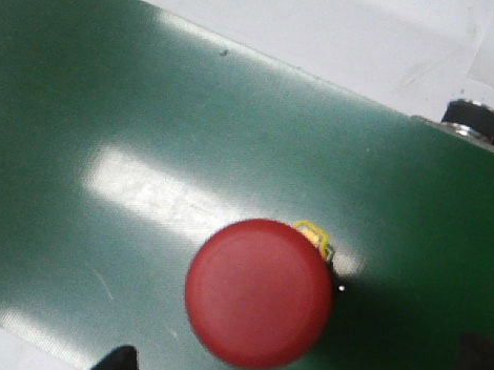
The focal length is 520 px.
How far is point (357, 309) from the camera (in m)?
0.20
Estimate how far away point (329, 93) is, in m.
0.21
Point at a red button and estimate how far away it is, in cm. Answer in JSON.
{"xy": [258, 288], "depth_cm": 12.0}
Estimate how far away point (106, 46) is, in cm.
22.2
